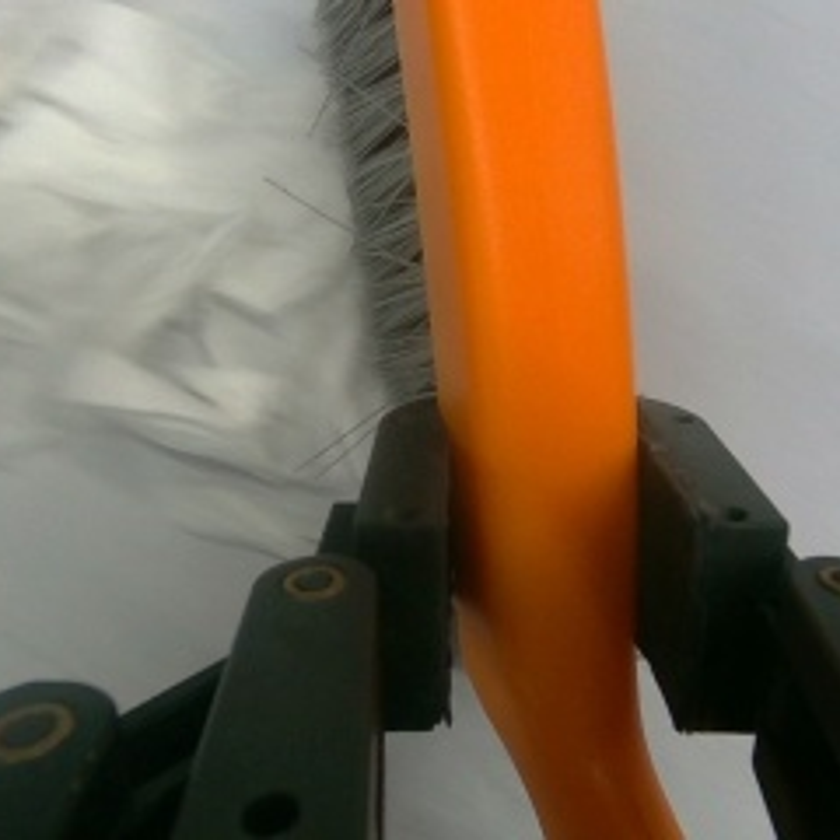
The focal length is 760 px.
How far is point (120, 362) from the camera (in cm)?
15.9
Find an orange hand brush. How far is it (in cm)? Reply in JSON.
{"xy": [523, 264], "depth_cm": 8.3}
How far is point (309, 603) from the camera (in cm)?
6.8
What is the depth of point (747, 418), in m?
0.16
